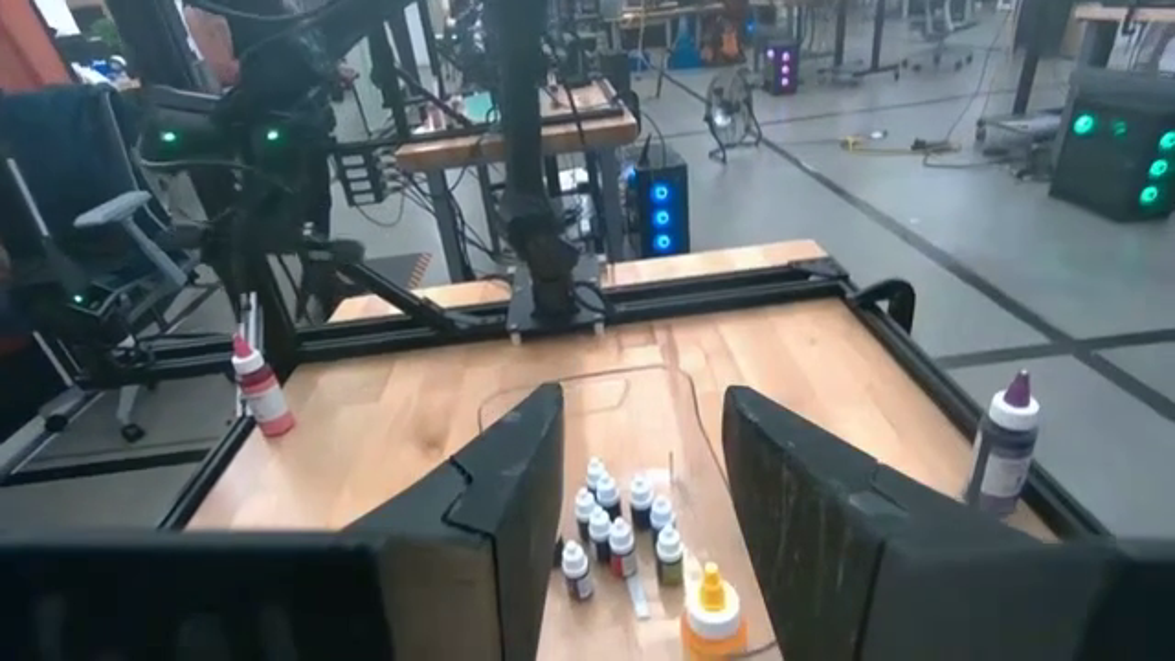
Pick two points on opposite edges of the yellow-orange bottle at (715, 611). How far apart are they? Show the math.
Physical span ~ 2.7 cm
Edge pixels: (685, 611), (738, 611)
Span in the image = 738 - 685 = 53 px
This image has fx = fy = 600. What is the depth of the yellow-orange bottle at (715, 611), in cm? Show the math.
Distance = focal length * physical span / span in the image = 600 * 2.7 / 53 = 30.6 cm
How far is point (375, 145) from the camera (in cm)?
199.3
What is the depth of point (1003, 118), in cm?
409.0
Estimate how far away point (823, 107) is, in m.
5.238
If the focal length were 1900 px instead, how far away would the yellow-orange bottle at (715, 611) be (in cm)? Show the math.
Distance = focal length * physical span / span in the image = 1900 * 2.7 / 53 = 96.8 cm
